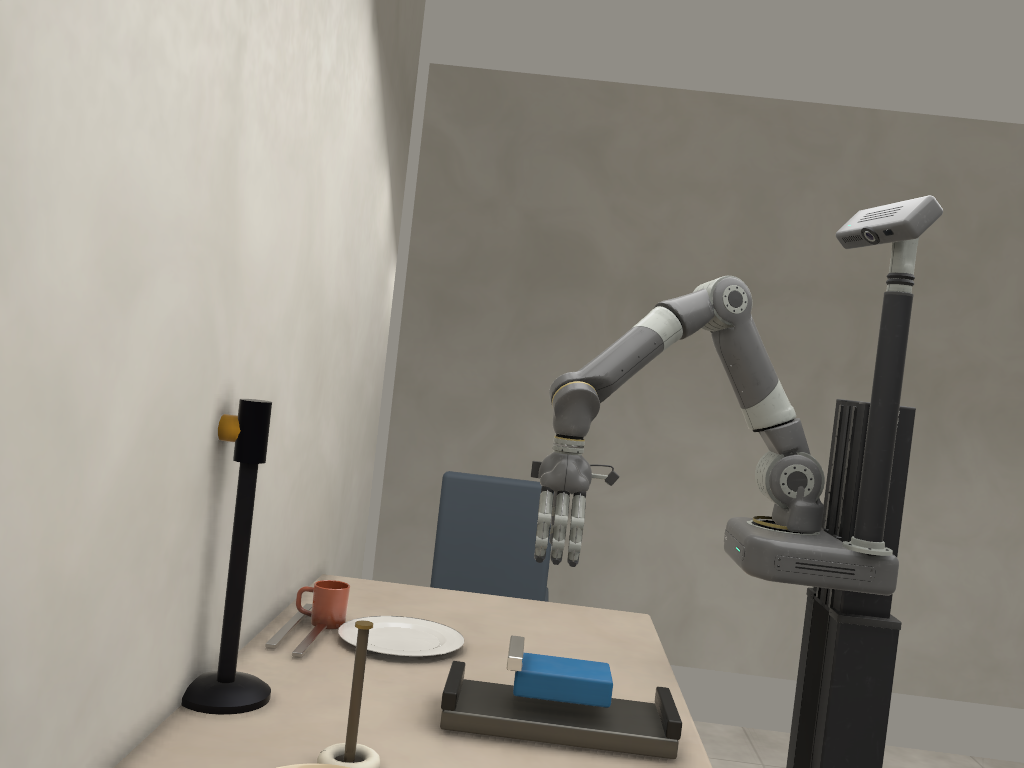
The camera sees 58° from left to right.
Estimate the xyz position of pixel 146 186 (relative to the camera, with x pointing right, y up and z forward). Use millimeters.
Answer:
(-450, 243, 1137)

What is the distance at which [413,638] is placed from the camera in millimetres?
1924

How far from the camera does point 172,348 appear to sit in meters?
1.272

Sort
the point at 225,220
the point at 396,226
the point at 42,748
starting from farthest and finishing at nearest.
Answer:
1. the point at 396,226
2. the point at 225,220
3. the point at 42,748

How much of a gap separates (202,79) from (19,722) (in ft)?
2.739

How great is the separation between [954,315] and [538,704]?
11.529 ft

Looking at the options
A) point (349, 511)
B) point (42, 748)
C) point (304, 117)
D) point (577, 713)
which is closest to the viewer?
point (42, 748)

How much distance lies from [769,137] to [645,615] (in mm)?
2766

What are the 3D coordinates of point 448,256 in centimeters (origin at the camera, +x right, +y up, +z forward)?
(-30.1, 60.5, 438.2)

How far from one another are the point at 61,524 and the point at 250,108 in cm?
74.5

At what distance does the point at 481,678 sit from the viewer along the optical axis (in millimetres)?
1744

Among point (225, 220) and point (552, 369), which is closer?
point (225, 220)

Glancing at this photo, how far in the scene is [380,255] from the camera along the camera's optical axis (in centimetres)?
267.0

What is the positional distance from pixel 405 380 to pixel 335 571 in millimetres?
1929

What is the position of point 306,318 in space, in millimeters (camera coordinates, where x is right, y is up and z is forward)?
(-433, 138, 1946)

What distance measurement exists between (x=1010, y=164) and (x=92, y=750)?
14.631ft

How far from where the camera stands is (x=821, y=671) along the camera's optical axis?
1.879 metres

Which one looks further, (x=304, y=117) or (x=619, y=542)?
(x=619, y=542)

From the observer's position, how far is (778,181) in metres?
4.317

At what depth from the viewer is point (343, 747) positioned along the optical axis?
1.331 m

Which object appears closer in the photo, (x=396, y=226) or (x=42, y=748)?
(x=42, y=748)

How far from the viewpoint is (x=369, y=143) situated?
2357 mm

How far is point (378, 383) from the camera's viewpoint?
287.4 cm
